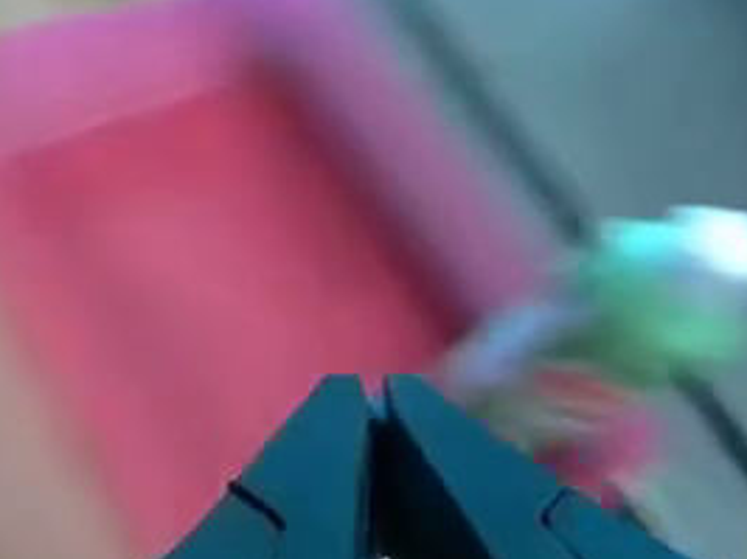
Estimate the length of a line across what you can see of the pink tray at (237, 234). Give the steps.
Actual size ≈ 19.5 cm
Opposite edges: (12, 331), (395, 69)
Size in pixels = √((395 − 12)² + (331 − 69)²) = 464 px
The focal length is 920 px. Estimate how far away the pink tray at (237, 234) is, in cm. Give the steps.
Depth = focal length × actual size ÷ size in pixels = 920 × 19.5 ÷ 464 = 38.7 cm
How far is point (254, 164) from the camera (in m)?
0.42
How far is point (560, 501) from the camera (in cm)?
7.3
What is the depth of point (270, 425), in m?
0.37
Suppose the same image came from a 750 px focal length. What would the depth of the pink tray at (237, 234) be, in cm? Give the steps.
Depth = focal length × actual size ÷ size in pixels = 750 × 19.5 ÷ 464 = 31.5 cm
